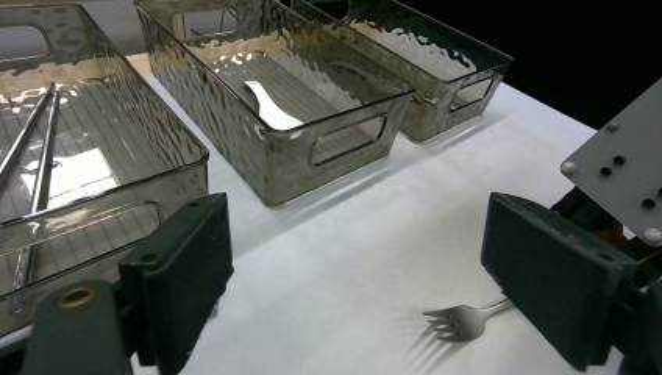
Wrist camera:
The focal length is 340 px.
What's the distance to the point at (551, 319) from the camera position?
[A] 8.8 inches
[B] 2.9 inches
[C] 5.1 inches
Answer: B
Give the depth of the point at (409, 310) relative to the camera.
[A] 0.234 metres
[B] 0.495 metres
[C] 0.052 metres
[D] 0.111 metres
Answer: A
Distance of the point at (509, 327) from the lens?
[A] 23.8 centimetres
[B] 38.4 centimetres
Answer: A
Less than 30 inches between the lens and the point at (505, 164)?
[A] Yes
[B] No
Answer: A
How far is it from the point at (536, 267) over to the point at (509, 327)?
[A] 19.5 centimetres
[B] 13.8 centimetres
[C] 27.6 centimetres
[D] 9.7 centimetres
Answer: A
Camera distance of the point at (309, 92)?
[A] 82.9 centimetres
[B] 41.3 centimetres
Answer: B
